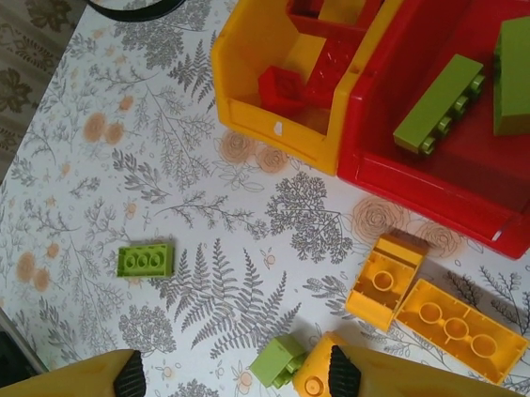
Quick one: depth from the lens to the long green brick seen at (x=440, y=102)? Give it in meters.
0.235m
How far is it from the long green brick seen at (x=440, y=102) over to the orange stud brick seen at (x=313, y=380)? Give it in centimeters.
20.0cm
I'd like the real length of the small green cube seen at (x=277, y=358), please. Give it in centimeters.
4.1cm
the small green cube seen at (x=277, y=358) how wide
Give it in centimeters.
2.7cm
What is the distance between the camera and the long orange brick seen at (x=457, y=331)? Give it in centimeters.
22.0cm
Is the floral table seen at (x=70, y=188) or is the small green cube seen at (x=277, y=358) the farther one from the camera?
the floral table
